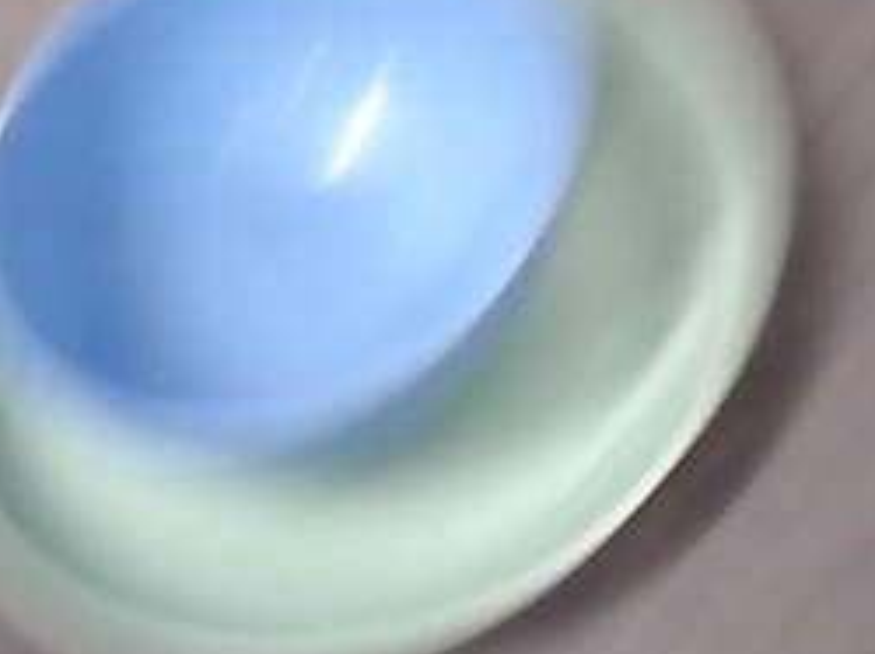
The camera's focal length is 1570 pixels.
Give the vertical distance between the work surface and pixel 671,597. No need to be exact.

Its height is 0 centimeters.

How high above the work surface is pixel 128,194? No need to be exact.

It's 3 centimeters up.

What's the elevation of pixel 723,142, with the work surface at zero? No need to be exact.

Its height is 2 centimeters.

